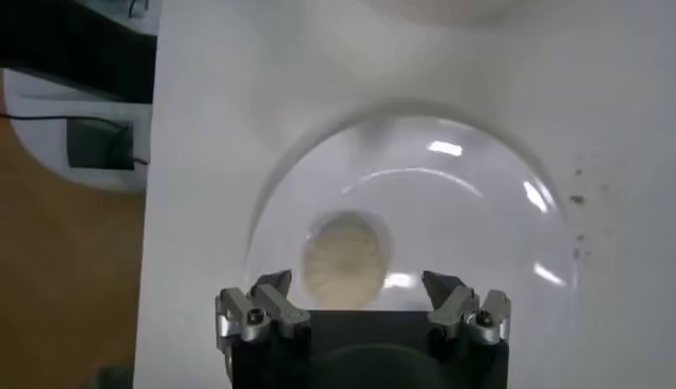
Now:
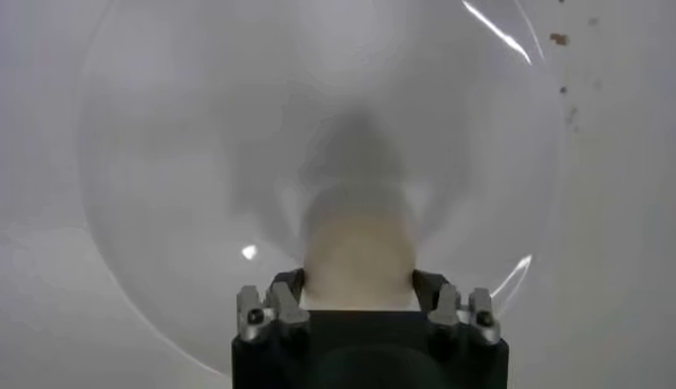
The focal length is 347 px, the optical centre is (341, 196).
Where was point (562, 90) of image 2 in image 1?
[579, 237]
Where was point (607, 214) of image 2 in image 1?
[618, 335]
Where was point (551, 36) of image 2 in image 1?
[571, 197]
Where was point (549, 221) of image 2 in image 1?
[568, 338]
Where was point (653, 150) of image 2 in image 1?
[656, 288]
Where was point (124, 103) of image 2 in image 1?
[274, 238]
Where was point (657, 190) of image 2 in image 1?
[661, 320]
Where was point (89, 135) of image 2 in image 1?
[249, 257]
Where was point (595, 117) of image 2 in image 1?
[606, 260]
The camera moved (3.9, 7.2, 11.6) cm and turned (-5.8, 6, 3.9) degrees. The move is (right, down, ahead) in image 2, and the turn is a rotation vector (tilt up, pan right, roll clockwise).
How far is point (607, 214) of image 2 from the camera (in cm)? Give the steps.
In image 1: (618, 335)
Lens distortion: small
Corrected for the turn = (618, 335) rotated by (5.8, -6, -3.9) degrees = (562, 272)
Shift in y = 272 - 214 = 58 px
Pixels from centre = 272 - 196 = 76 px
Depth = (focal length * move down - pixels from centre * move ahead) / shift = (347 * 7.2 - 76 * 11.6) / 58 = (2498.4 - 881.6) / 58 = 1616.8 / 58 = 27.9 cm
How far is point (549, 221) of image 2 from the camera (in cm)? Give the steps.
In image 1: (568, 338)
Lens distortion: small
Corrected for the turn = (568, 338) rotated by (5.8, -6, -3.9) degrees = (520, 279)
Shift in y = 279 - 221 = 58 px
Pixels from centre = 279 - 196 = 83 px
Depth = (focal length * move down - pixels from centre * move ahead) / shift = (347 * 7.2 - 83 * 11.6) / 58 = (2498.4 - 962.8) / 58 = 1535.6 / 58 = 26.5 cm
